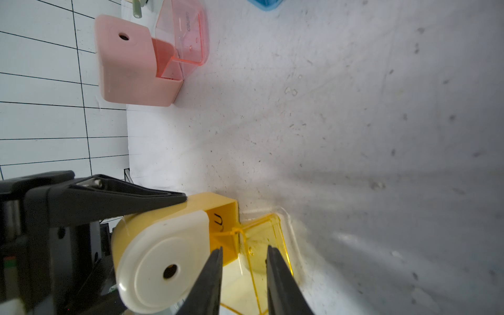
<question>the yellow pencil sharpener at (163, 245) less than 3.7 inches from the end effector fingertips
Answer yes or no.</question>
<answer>yes</answer>
